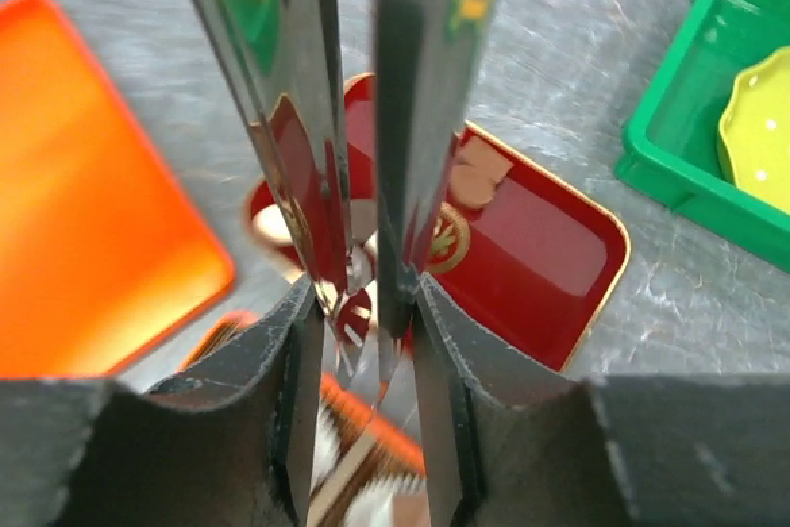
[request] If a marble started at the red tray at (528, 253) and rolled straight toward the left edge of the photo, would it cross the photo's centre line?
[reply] Yes
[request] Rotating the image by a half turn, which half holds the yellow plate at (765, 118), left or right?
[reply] Left
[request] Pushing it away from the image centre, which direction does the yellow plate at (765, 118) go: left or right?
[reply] Right
